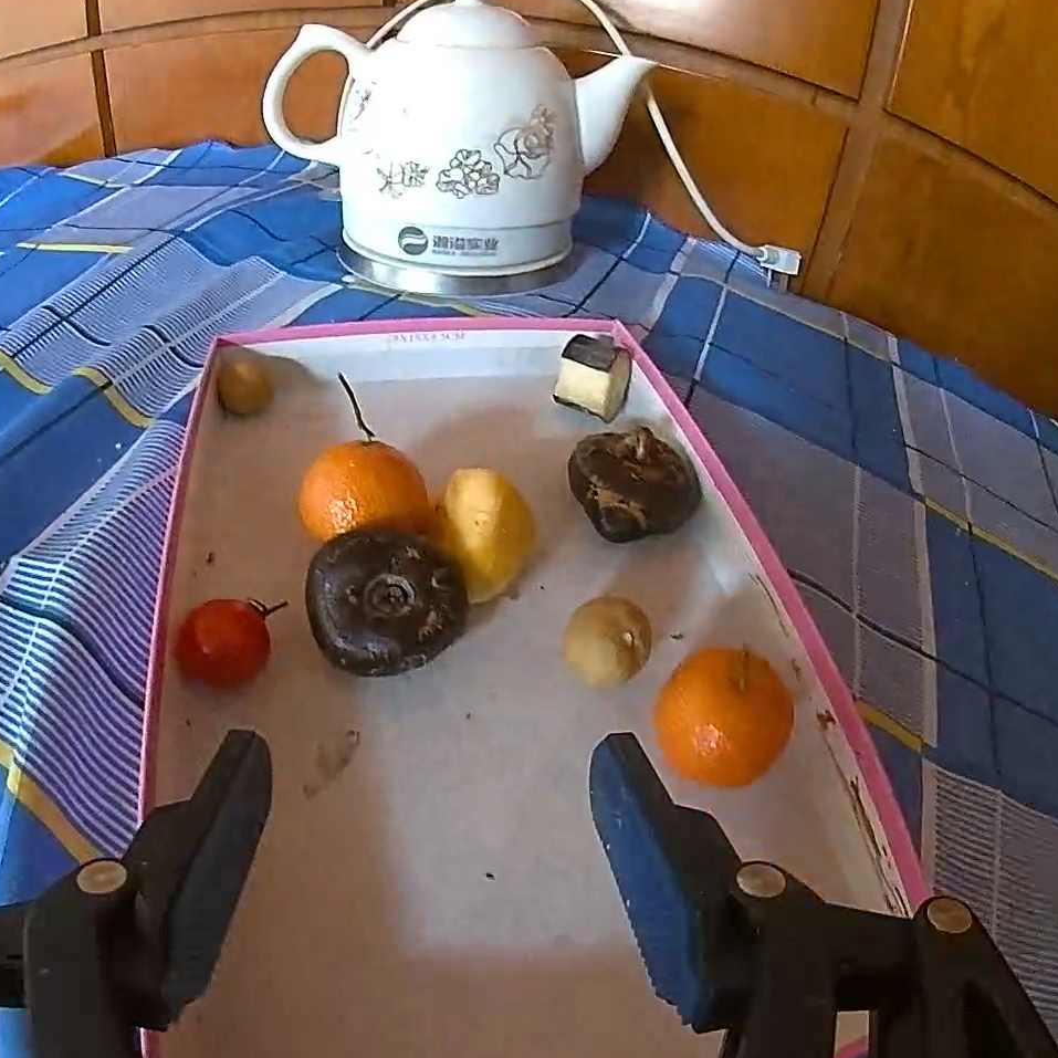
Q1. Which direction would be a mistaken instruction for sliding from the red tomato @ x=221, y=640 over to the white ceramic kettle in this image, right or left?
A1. Left.

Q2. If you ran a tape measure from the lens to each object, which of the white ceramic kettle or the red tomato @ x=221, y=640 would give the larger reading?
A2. The white ceramic kettle.

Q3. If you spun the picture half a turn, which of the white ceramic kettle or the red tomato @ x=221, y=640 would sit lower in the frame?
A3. The white ceramic kettle.

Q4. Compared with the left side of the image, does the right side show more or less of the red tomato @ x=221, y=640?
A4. Less.

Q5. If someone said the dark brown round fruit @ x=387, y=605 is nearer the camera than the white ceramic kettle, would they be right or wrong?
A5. Right.

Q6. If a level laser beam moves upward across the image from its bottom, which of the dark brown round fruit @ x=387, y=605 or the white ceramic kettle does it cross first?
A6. The dark brown round fruit.

